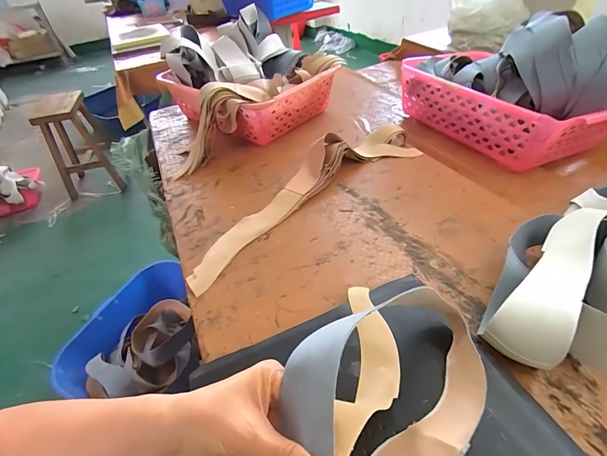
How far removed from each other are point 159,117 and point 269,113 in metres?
0.417

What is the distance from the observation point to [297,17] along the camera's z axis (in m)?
1.622

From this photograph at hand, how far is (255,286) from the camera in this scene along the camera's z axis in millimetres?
474

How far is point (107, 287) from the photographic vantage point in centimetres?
134.6

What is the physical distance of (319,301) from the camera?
0.451m

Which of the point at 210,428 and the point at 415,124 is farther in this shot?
the point at 415,124

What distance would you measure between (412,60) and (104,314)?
121.2 cm

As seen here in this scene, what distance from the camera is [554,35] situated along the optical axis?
530 mm

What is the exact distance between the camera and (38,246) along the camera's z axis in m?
1.572

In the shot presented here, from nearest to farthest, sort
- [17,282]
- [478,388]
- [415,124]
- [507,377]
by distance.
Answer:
[478,388], [507,377], [415,124], [17,282]

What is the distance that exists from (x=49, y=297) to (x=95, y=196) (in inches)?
25.73

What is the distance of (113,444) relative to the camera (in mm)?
262

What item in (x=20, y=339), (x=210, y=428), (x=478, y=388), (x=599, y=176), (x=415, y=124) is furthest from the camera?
(x=20, y=339)

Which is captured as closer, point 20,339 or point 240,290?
point 240,290

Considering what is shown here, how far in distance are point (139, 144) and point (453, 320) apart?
84.9cm

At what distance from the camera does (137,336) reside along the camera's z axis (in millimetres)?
1014

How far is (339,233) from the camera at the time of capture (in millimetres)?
540

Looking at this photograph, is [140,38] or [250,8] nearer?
[250,8]

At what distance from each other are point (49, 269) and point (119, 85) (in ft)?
3.007

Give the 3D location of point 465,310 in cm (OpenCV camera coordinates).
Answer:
(21.1, 10.7, 41.9)

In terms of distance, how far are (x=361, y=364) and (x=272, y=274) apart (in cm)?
18.8

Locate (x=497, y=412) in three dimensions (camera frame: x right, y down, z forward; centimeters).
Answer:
(18.7, 17.8, 31.0)

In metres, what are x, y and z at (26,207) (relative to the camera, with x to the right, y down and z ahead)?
(-1.452, -0.105, 1.690)
